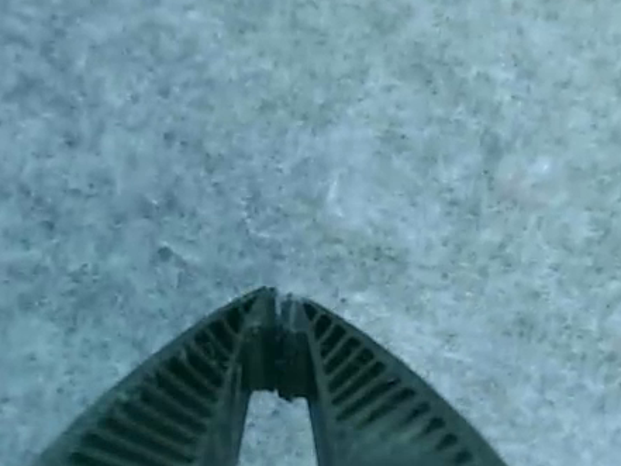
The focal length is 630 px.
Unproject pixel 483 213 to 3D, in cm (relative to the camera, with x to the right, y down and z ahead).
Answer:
(4.0, -0.5, 14.4)

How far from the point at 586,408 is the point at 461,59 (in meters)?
0.08

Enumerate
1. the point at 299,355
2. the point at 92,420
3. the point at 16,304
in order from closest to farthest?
the point at 92,420
the point at 299,355
the point at 16,304

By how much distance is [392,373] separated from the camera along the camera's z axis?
0.341 feet

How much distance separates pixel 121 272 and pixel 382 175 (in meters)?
0.06

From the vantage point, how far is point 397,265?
14.3 cm

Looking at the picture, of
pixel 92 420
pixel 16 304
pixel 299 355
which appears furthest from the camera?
pixel 16 304

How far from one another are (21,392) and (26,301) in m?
0.02

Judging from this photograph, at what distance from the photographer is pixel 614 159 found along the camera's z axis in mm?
147

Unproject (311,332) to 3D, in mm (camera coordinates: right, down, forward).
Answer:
(0, 18, 115)

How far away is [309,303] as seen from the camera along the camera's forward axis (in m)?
0.12

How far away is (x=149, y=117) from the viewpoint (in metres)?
0.14

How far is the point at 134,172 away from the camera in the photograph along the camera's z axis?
0.14 metres

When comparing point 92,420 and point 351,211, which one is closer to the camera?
point 92,420

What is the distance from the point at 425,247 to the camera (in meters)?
0.14

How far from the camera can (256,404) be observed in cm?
13.8

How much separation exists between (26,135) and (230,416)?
8.2 cm

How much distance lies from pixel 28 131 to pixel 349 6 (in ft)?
0.26

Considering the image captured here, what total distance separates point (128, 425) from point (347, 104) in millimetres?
85

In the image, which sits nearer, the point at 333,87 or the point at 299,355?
the point at 299,355

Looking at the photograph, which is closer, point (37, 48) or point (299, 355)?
point (299, 355)

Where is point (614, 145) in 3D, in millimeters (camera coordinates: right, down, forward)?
(71, -20, 147)

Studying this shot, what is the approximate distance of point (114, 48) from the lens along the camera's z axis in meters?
0.14
